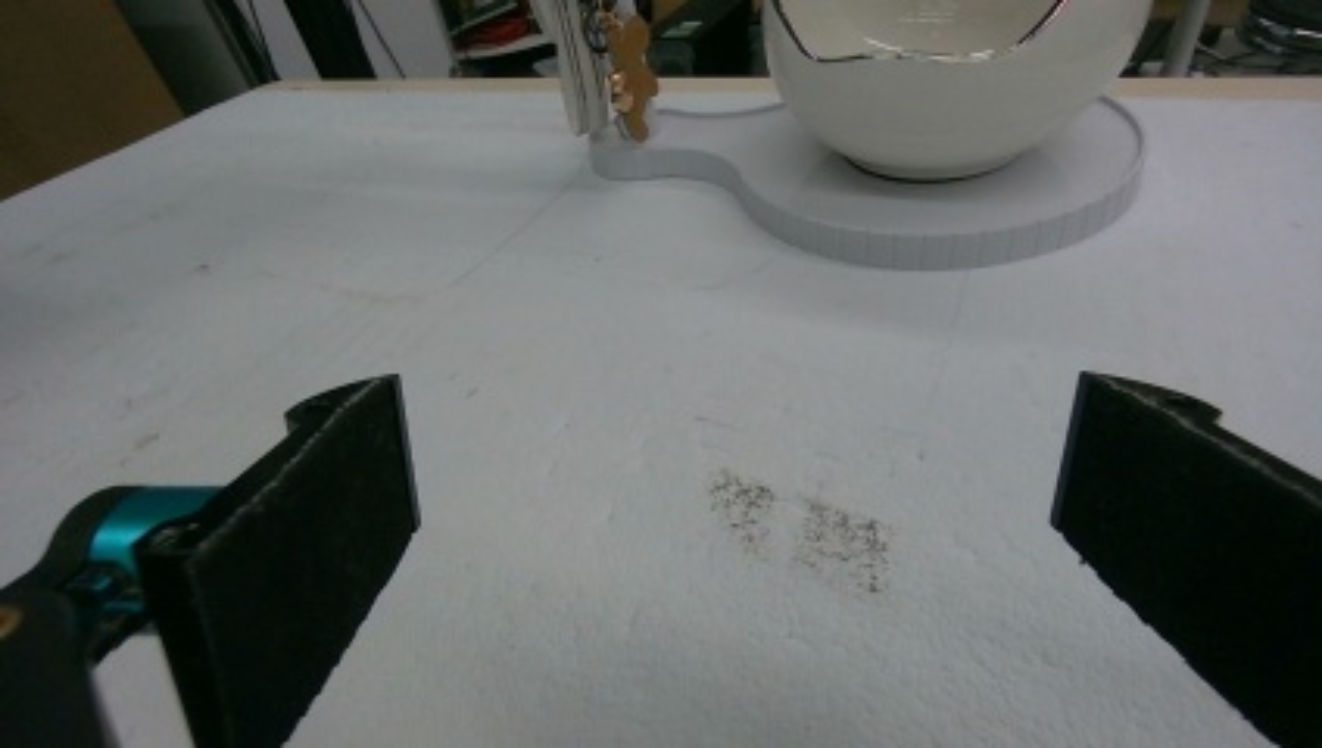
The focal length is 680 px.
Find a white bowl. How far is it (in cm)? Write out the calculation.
Pixel: (930, 85)
Endpoints: (781, 90), (1102, 90)
Size in the image = 1102 − 781 = 321 px
Actual size ≈ 11.1 cm
Depth = focal length × actual size / size in the image = 680 × 11.1 / 321 = 23.5 cm
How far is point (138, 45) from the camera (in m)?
1.646
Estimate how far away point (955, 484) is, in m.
0.180
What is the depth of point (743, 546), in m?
0.176
